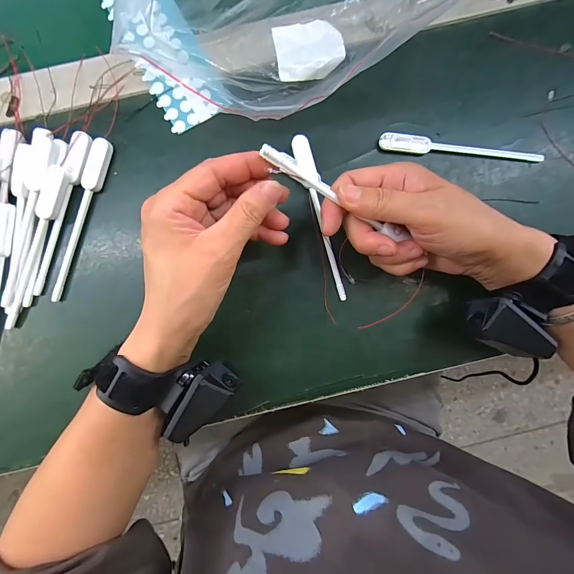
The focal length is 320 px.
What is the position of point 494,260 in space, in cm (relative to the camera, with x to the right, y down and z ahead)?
(14.3, -1.8, 22.1)

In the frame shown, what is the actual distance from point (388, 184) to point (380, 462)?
24.5 centimetres

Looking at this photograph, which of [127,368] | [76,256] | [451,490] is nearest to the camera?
[127,368]

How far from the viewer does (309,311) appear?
0.28 m

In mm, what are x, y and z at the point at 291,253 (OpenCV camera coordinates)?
(4, -29, 282)

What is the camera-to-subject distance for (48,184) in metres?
0.27

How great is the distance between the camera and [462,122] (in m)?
0.29

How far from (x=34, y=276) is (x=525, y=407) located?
1.28 meters

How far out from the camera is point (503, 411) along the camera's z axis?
1029mm

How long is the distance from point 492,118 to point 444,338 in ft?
0.66

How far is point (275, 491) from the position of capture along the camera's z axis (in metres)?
0.27

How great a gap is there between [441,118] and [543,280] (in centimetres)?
16.4

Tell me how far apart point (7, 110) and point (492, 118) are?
16.90 inches

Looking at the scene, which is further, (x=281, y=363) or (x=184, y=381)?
(x=281, y=363)

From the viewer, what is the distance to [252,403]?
28.4cm

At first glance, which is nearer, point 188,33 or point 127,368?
point 127,368

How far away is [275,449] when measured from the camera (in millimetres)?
372

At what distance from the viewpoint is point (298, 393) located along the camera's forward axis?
0.28 meters

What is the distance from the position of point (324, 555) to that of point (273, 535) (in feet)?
0.12

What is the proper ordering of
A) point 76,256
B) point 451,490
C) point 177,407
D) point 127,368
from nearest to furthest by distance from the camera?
point 127,368 → point 177,407 → point 451,490 → point 76,256

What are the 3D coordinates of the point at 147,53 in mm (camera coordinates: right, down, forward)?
(-123, -206, 283)

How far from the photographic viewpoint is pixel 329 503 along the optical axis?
0.842 ft

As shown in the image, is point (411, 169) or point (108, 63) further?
point (108, 63)
